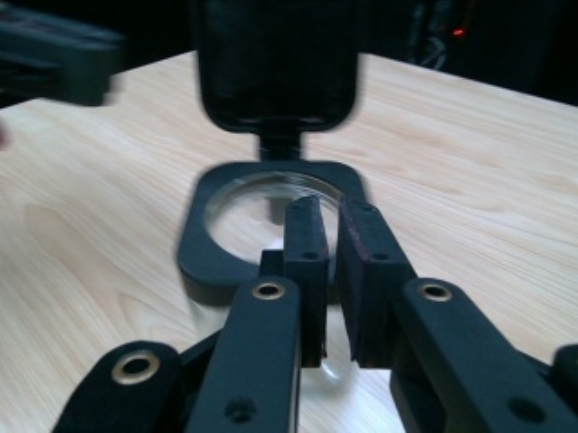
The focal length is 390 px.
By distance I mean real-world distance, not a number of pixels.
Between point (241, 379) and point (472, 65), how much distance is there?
1.84 meters

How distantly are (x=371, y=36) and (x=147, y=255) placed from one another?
56.04 inches

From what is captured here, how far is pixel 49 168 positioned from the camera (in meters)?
0.33

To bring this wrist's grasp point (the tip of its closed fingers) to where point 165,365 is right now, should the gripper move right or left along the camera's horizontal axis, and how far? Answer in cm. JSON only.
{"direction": "left", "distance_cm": 2.8}

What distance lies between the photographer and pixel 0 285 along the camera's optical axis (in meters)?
0.23

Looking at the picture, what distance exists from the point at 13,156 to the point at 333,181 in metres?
0.32

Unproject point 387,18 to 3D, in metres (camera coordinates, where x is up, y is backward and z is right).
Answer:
(0.715, -1.405, 0.356)

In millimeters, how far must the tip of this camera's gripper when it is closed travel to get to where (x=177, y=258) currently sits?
54

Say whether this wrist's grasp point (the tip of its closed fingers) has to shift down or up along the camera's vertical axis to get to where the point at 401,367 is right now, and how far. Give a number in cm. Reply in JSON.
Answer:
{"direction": "down", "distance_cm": 2.0}

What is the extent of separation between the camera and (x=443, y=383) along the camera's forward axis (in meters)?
0.05

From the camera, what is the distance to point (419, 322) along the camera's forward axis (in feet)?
0.20

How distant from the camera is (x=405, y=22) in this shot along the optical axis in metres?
1.42

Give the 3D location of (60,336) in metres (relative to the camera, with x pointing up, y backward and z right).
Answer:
(-0.062, -0.205, -0.119)

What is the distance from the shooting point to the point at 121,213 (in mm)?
282

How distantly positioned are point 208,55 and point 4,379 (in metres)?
0.18

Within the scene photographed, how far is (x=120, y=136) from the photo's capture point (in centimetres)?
37.2

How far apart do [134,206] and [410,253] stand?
19.8 cm

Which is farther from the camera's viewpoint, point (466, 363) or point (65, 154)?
point (65, 154)

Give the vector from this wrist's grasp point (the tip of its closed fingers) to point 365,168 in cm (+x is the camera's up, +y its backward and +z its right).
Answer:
(4.6, -21.3, 5.3)

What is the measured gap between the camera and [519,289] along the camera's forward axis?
22.6 cm

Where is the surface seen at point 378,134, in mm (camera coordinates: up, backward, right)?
(78, -370, 85)

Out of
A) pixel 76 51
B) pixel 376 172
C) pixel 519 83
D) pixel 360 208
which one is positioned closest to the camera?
pixel 360 208

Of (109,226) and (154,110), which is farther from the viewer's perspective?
(154,110)

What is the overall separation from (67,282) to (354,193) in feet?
0.59

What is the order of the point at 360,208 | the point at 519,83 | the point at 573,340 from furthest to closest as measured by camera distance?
the point at 519,83
the point at 573,340
the point at 360,208

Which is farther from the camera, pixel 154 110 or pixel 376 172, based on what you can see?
pixel 154 110

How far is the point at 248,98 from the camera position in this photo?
0.18 m
